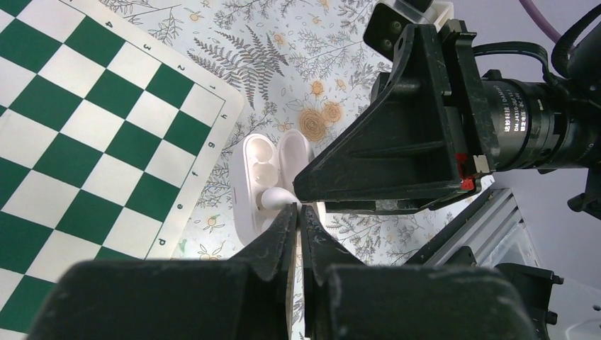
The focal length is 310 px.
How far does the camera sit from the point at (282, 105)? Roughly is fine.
39 cm.
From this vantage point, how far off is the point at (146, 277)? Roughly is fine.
3 cm.
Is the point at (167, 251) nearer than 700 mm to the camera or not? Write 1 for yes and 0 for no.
1
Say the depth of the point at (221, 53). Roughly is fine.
36 cm.
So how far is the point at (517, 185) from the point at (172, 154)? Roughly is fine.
66 cm.
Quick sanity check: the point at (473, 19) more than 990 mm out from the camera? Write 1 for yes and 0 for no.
0
